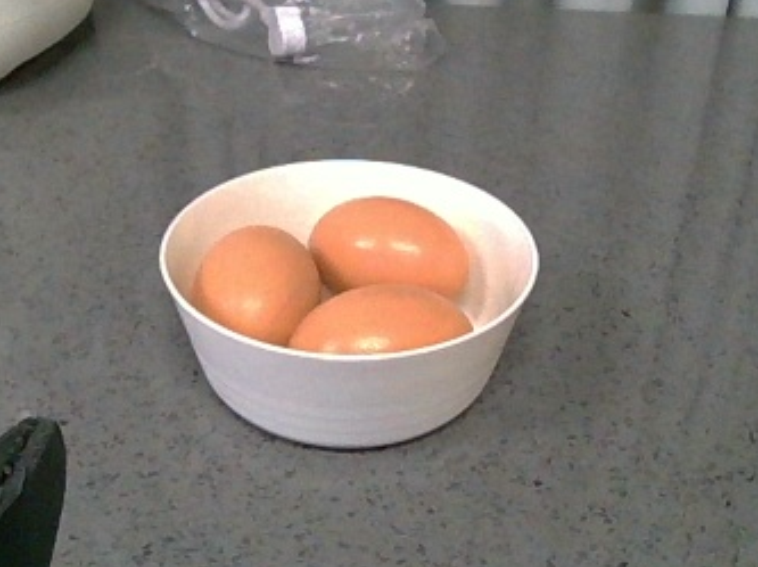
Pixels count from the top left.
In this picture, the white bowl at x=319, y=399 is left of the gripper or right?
left
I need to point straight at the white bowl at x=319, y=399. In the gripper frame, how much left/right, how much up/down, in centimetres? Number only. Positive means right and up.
[-1.5, -9.3]
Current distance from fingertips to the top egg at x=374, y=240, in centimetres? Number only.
20.9
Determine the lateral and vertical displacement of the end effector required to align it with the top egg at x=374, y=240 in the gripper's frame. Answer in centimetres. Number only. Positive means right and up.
[0.2, -8.3]
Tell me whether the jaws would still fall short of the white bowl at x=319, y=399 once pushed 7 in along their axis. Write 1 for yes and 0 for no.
0
